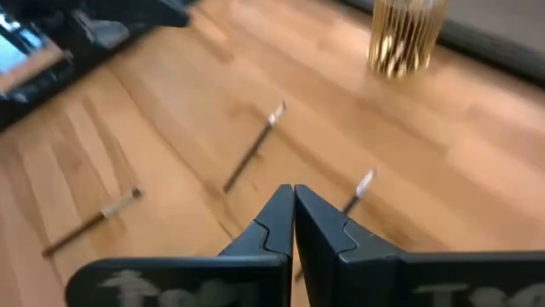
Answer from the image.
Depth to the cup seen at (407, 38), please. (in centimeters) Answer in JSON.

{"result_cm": 31.7}

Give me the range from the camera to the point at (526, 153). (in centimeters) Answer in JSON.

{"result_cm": 28.0}

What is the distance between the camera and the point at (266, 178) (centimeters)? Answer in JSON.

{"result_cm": 32.3}

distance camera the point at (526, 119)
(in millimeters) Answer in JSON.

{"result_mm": 296}

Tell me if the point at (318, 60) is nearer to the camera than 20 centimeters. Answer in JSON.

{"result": false}

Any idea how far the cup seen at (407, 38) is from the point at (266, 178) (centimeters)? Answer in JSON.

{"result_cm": 22.9}

